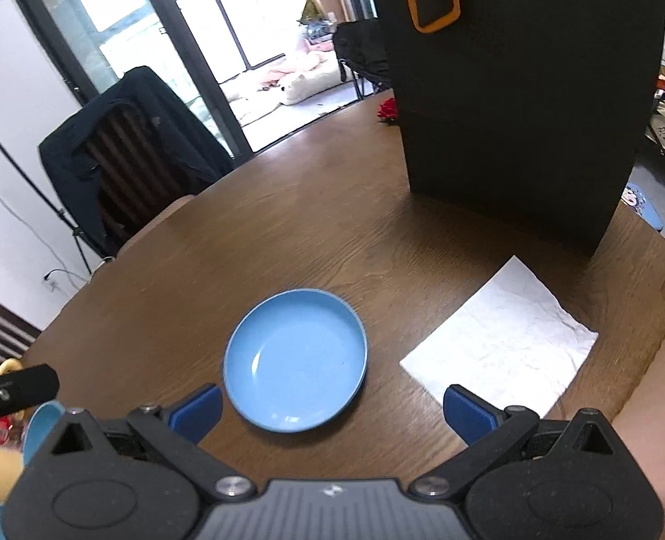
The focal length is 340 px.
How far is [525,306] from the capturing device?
11.69 inches

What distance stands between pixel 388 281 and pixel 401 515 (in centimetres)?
32.2

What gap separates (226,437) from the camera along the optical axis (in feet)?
0.98

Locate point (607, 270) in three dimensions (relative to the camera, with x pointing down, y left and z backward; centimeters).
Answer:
(-1.0, -31.5, -29.4)

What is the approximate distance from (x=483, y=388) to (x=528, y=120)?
0.810 ft

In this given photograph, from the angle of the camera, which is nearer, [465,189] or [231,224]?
[465,189]

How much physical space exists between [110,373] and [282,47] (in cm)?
380.4

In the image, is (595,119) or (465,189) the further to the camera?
(465,189)

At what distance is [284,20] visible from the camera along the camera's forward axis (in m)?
2.93

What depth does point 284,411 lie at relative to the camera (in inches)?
11.63

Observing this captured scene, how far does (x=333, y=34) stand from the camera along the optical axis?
159.1cm

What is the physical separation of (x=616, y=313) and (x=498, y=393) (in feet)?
0.56

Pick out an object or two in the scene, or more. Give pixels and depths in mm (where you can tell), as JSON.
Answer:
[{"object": "white crumpled paper napkin", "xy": [502, 338], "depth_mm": 287}, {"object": "dark brown wooden desk", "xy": [297, 234], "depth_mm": 439}, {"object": "orange tag", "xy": [454, 9]}, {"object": "shallow round blue plastic plate", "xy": [295, 360], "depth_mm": 327}]

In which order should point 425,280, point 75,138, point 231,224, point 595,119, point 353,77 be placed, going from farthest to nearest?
1. point 353,77
2. point 75,138
3. point 231,224
4. point 425,280
5. point 595,119

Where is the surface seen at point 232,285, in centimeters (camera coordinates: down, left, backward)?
(1.8, 12.6, -41.7)

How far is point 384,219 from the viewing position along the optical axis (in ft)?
1.37

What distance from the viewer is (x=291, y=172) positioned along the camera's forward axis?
529mm

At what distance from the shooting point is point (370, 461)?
0.840 ft
